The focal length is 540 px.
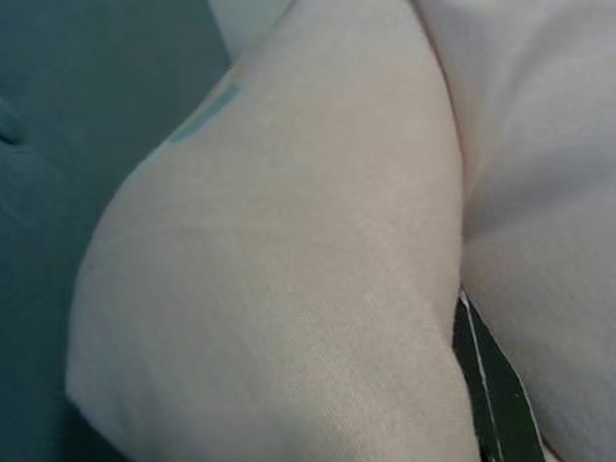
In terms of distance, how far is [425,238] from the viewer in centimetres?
7.7

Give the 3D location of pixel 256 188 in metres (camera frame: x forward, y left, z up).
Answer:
(0.077, 0.007, 0.006)

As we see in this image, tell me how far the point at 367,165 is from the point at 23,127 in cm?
24.9

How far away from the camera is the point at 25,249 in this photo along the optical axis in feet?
0.84

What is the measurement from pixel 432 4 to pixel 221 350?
97mm

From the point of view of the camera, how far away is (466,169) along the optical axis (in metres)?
0.10

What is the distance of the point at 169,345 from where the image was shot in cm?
6.5

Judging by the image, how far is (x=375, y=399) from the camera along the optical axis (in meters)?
0.06

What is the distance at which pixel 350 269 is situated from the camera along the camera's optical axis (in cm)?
6.7

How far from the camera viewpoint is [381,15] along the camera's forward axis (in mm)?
121

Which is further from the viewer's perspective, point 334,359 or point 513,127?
point 513,127

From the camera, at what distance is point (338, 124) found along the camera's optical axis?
0.09 metres

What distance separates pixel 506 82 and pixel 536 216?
0.03 metres

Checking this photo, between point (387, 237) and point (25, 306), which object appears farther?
point (25, 306)

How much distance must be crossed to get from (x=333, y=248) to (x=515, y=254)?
0.04 meters

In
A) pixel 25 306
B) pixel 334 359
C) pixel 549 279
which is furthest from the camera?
pixel 25 306

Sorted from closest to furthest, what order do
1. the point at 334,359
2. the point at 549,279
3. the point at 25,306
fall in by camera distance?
1. the point at 334,359
2. the point at 549,279
3. the point at 25,306

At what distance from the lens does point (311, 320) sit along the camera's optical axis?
0.06 metres

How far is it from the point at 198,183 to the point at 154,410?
0.102 ft

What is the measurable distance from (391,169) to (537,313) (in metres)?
0.03

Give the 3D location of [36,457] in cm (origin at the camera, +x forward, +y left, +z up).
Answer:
(22.8, 10.9, -9.1)

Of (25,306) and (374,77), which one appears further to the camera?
(25,306)

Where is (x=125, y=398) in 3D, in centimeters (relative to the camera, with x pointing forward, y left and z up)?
(6.8, 2.2, -2.0)
